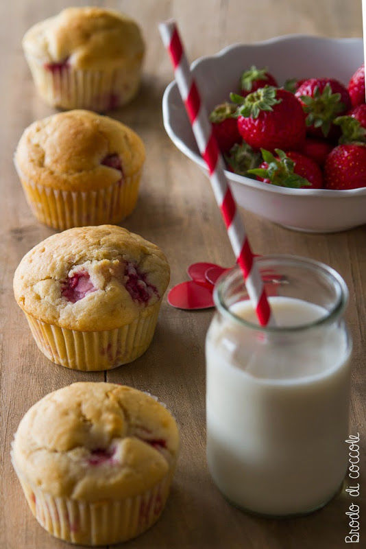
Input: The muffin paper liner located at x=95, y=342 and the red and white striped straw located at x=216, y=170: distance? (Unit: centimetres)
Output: about 15.3 cm
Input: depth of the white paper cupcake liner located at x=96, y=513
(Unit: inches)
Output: about 18.7 in
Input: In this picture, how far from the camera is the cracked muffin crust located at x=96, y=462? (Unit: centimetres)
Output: about 47.5 cm
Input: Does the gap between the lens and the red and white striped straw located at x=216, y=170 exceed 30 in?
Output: no
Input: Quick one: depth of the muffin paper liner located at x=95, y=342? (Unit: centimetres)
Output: about 57.6 cm
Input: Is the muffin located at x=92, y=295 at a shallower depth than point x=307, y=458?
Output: no
